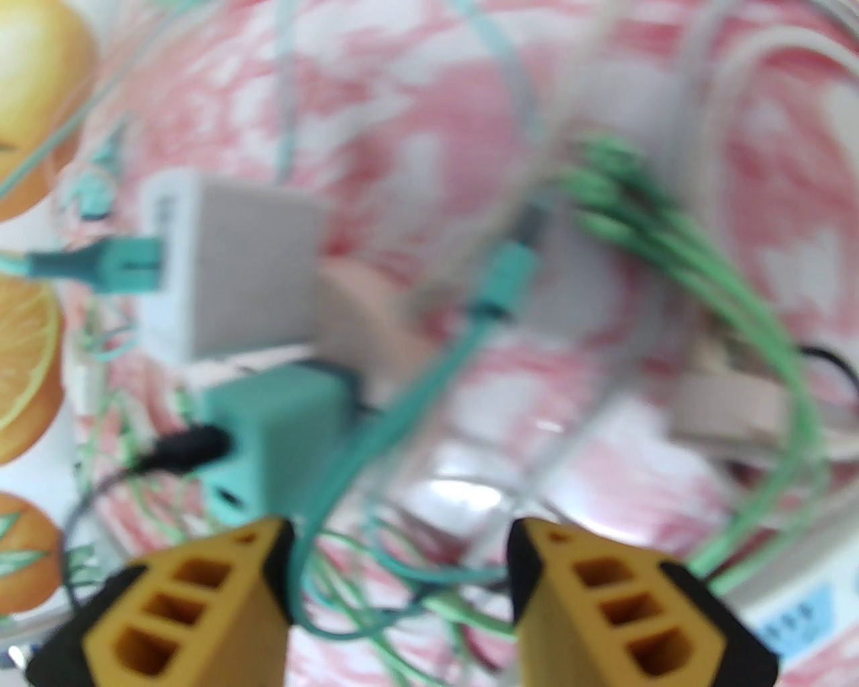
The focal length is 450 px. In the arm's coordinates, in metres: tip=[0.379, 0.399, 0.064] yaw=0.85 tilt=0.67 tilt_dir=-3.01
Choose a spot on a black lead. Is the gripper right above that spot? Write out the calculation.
Black lead: at (181, 451)
Where the gripper would land: (505, 460)
Error right in the image ≈ -0.041 m
Error up in the image ≈ 0.022 m
Image right, in the arm's axes = (cos(yaw), sin(yaw)) = (cos(0.85), sin(0.85)) = (0.660, 0.751)
Image up, in the arm's axes = (-sin(yaw), cos(yaw)) = (-0.751, 0.660)
Move = error right * image right + error up * image up = -0.041 * (0.660, 0.751) + 0.022 * (-0.751, 0.660) = (-0.044, -0.016) m
Target = tip + move = (0.379, 0.399) + (-0.044, -0.016) = (0.335, 0.383) m
Distance to move = sqrt((-0.044)^2 + (-0.016)^2) = 0.047 m
Lined up (within 0.02 m)? 0.047 >= 0.02, so no
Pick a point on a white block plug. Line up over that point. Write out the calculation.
White block plug: at (236, 267)
Where the gripper would land: (505, 460)
Error right in the image ≈ -0.049 m
Error up in the image ≈ 0.063 m
Image right, in the arm's axes = (cos(yaw), sin(yaw)) = (cos(0.85), sin(0.85)) = (0.660, 0.751)
Image up, in the arm's axes = (-sin(yaw), cos(yaw)) = (-0.751, 0.660)
Move = error right * image right + error up * image up = -0.049 * (0.660, 0.751) + 0.063 * (-0.751, 0.660) = (-0.080, 0.005) m
Target = tip + move = (0.379, 0.399) + (-0.080, 0.005) = (0.299, 0.404) m
Distance to move = sqrt((-0.080)^2 + 0.005^2) = 0.080 m
Lined up already (within 0.02 m)? 0.080 >= 0.02, so no
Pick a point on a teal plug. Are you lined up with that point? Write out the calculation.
Teal plug: at (282, 431)
Where the gripper would land: (505, 460)
Error right in the image ≈ -0.035 m
Error up in the image ≈ 0.023 m
Image right, in the arm's axes = (cos(yaw), sin(yaw)) = (cos(0.85), sin(0.85)) = (0.660, 0.751)
Image up, in the arm's axes = (-sin(yaw), cos(yaw)) = (-0.751, 0.660)
Move = error right * image right + error up * image up = -0.035 * (0.660, 0.751) + 0.023 * (-0.751, 0.660) = (-0.040, -0.011) m
Target = tip + move = (0.379, 0.399) + (-0.040, -0.011) = (0.339, 0.388) m
Distance to move = sqrt((-0.040)^2 + (-0.011)^2) = 0.041 m
Lined up (within 0.02 m)? 0.041 >= 0.02, so no
